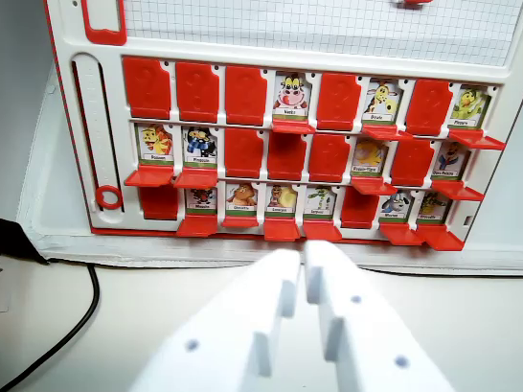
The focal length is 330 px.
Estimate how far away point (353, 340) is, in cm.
6.3
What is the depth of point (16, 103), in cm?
26.4
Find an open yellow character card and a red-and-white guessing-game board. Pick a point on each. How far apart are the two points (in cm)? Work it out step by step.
Open yellow character card: pixel (381, 101), depth: about 23.5 cm
Red-and-white guessing-game board: pixel (98, 144), depth: about 23.3 cm
Difference across the image: about 20.1 cm
Depth difference = 23.5 - 23.3 = 0.2 cm
Total distance = sqrt(difference across the image^2 + depth difference^2) = sqrt(20.1^2 + 0.2^2) = 20.1 cm
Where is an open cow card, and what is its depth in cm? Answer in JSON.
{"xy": [290, 97], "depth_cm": 23.0}
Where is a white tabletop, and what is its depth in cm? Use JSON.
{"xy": [495, 327], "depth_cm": 29.2}
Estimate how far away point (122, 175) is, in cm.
24.5
